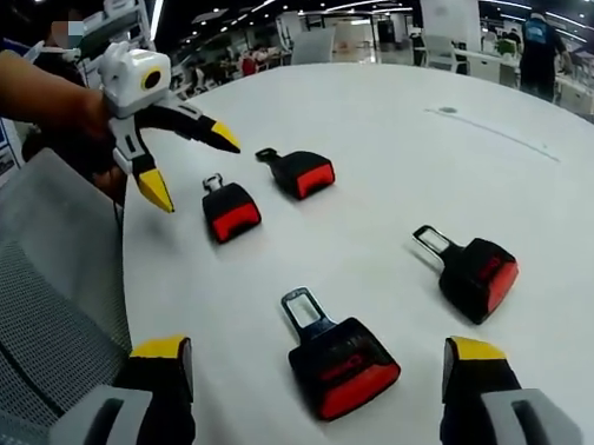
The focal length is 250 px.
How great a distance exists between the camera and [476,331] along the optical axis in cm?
12.2

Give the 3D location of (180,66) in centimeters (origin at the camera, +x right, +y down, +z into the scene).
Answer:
(-299.0, -400.5, 495.5)

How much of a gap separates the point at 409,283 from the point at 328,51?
1590 millimetres

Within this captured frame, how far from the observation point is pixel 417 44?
118.51 inches

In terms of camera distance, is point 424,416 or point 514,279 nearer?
point 424,416

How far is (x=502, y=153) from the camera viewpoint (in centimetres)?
27.2

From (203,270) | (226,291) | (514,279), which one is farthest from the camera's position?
(203,270)

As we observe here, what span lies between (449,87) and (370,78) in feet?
0.947

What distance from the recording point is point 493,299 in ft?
0.372

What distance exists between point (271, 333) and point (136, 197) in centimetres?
40.7

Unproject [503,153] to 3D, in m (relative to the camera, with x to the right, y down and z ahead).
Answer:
(0.313, -0.111, 0.273)

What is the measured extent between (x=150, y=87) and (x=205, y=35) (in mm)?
7245

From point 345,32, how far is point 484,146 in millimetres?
6678

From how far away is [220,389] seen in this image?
13.4 cm

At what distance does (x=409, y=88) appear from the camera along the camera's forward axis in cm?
60.2

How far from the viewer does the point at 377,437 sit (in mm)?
93

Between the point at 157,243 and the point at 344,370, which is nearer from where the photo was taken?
the point at 344,370

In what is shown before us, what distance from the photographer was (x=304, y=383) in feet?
0.363

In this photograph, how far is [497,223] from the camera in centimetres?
18.4

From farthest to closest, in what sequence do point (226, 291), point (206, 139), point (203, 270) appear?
point (206, 139) > point (203, 270) > point (226, 291)

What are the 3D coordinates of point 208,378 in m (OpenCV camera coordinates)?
(-0.063, 0.107, 0.140)

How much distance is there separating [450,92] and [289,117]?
48.6 cm

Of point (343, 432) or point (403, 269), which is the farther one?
point (403, 269)
